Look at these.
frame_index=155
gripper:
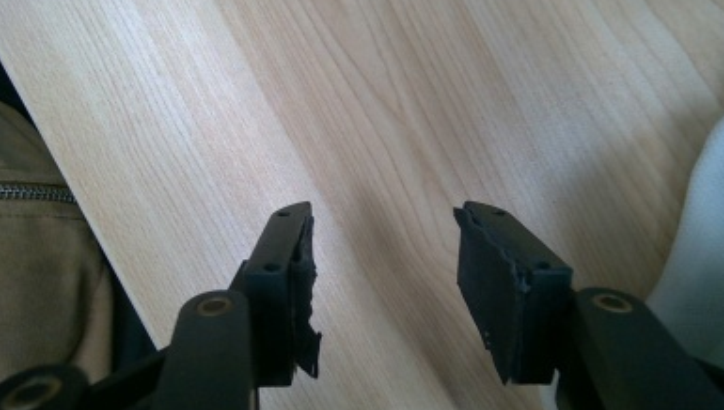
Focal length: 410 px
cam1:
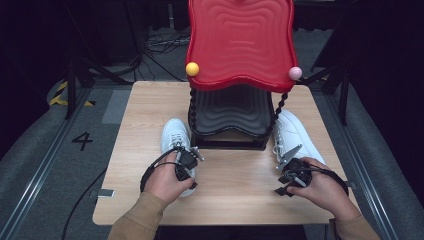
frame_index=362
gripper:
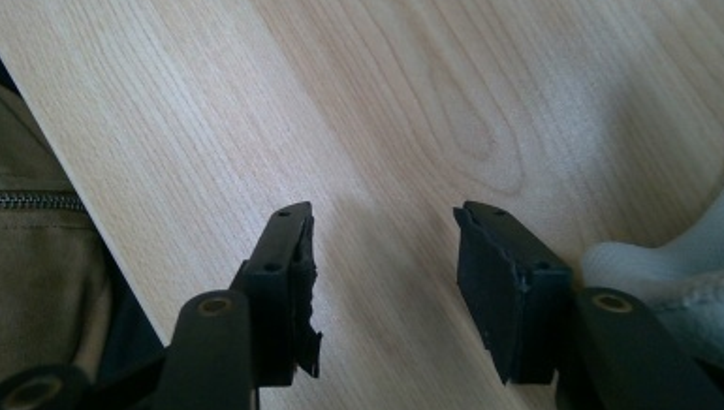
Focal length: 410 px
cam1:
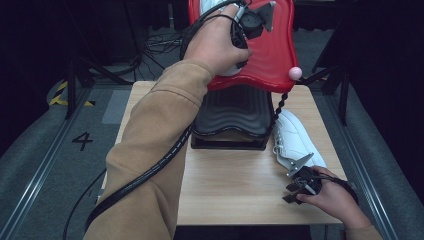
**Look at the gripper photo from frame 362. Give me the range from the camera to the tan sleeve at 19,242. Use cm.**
About 16.8 cm from the camera.

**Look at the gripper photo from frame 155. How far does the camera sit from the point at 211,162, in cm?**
Roughly 14.8 cm from the viewpoint.

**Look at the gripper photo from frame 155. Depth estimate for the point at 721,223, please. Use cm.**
Looks like 12.1 cm.

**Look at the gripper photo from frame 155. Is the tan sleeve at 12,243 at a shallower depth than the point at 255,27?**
No

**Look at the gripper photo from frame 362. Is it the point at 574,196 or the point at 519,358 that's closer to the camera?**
Going with the point at 519,358.

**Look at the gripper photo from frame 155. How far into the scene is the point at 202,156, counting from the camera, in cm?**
Depth: 14.8 cm.

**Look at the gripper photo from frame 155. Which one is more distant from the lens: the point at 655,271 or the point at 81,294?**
I'd go with the point at 81,294.

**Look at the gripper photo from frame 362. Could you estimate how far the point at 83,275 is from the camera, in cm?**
It's about 18.9 cm away.

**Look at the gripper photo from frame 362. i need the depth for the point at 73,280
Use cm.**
It's about 18.5 cm away.

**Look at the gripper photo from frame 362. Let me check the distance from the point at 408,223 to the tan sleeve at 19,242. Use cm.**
roughly 16.5 cm

